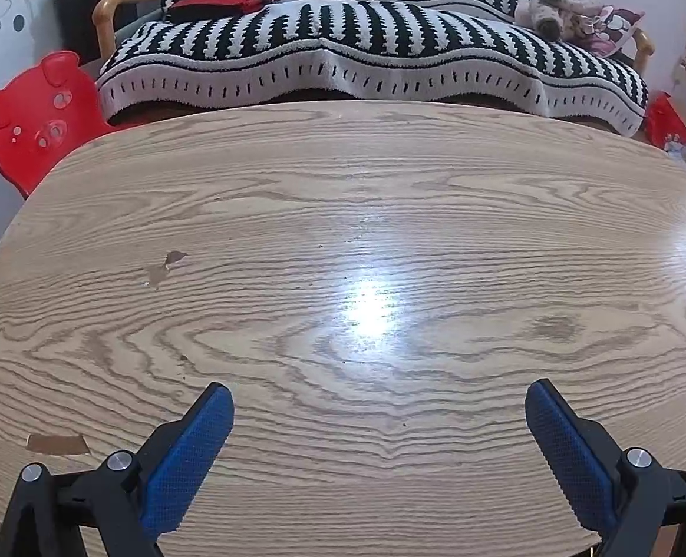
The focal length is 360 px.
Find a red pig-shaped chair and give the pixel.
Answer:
(36, 119)

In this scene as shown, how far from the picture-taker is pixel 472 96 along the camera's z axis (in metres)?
0.803

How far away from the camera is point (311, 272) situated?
10.89 inches

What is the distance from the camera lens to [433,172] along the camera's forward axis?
0.361 m

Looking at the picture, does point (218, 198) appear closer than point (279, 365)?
No

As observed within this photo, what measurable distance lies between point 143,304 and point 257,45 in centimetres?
71.2

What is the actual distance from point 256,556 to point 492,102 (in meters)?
1.003

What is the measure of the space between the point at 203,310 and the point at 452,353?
0.595 feet

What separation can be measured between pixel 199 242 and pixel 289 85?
0.632 metres

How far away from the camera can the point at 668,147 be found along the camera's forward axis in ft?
4.649

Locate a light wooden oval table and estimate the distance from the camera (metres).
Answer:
(316, 183), 0.344 metres

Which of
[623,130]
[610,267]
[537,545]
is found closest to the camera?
[537,545]

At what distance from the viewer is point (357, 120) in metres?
0.426

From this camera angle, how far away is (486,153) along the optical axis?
1.282 feet

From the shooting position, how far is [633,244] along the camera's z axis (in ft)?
1.006

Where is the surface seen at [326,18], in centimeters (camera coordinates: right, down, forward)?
(-5.6, -63.8, 72.3)

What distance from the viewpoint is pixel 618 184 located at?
378 millimetres

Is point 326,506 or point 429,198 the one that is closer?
point 326,506

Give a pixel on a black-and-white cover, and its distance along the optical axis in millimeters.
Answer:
(375, 36), 709 millimeters

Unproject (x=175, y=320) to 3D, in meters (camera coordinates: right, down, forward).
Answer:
(-0.125, 0.031, 0.248)
